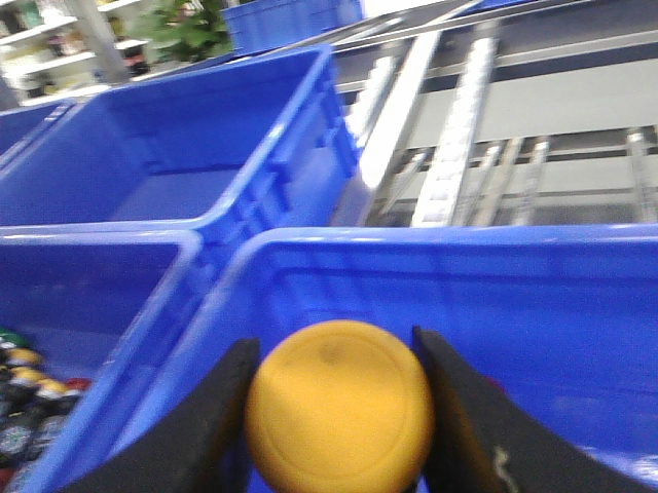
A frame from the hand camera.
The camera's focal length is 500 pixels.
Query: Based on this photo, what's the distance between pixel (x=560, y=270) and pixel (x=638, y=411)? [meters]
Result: 0.141 meters
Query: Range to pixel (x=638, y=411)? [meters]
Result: 0.358 meters
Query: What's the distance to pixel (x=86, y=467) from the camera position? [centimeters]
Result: 30.8 centimeters
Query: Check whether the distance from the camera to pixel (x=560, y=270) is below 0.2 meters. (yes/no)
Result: no
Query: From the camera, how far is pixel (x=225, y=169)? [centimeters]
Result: 81.1 centimeters
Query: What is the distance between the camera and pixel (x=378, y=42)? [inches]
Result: 38.4 inches
